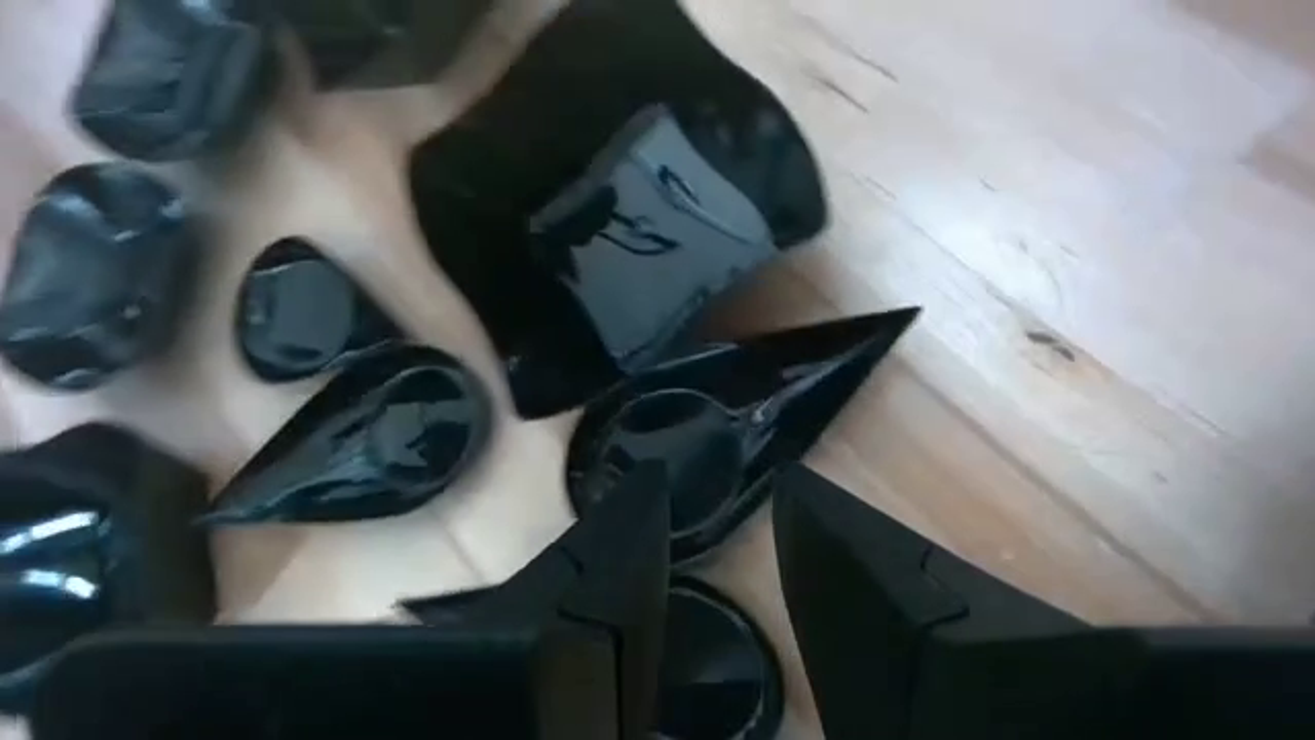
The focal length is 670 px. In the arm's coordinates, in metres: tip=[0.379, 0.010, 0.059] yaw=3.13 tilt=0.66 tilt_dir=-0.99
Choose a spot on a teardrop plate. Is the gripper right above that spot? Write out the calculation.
Teardrop plate: at (679, 445)
Going straight down, the gripper lands at: (797, 485)
Offset right in the picture: about -0.027 m
Offset up in the picture: about 0.010 m
Picture right, in the arm's axes = (cos(yaw), sin(yaw)) = (cos(3.13), sin(3.13)) = (-1.000, 0.012)
Picture up, in the arm's axes = (-sin(yaw), cos(yaw)) = (-0.012, -1.000)
Move = offset right * picture right + offset up * picture up = -0.027 * (-1.000, 0.012) + 0.010 * (-0.012, -1.000) = (0.027, -0.010) m
Goal = tip + move = (0.379, 0.010) + (0.027, -0.010) = (0.406, 0.000) m
Length of the move = sqrt(0.027^2 + (-0.010)^2) = 0.029 m
Lined up (within 0.02 m)? 0.029 >= 0.02, so no
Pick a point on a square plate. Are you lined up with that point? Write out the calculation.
Square plate: at (640, 206)
Going straight down, the gripper lands at: (797, 485)
Offset right in the picture: about -0.040 m
Offset up in the picture: about 0.076 m
Picture right, in the arm's axes = (cos(yaw), sin(yaw)) = (cos(3.13), sin(3.13)) = (-1.000, 0.012)
Picture up, in the arm's axes = (-sin(yaw), cos(yaw)) = (-0.012, -1.000)
Move = offset right * picture right + offset up * picture up = -0.040 * (-1.000, 0.012) + 0.076 * (-0.012, -1.000) = (0.039, -0.076) m
Goal = tip + move = (0.379, 0.010) + (0.039, -0.076) = (0.418, -0.066) m
Length of the move = sqrt(0.039^2 + (-0.076)^2) = 0.085 m
Lined up (within 0.02 m)? 0.085 >= 0.02, so no
